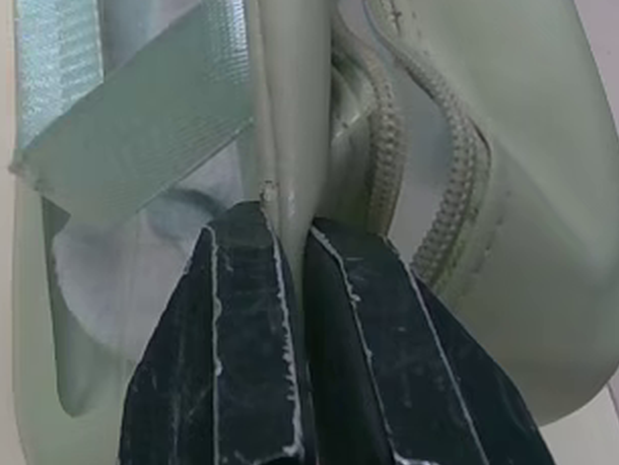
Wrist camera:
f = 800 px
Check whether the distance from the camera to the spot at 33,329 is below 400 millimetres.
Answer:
Yes.
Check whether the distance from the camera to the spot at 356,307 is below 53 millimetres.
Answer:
No.
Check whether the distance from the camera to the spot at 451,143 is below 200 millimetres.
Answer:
Yes.
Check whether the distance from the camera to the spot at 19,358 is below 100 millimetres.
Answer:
No.
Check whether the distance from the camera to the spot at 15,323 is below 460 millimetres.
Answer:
Yes.
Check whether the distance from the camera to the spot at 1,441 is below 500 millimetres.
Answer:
Yes.
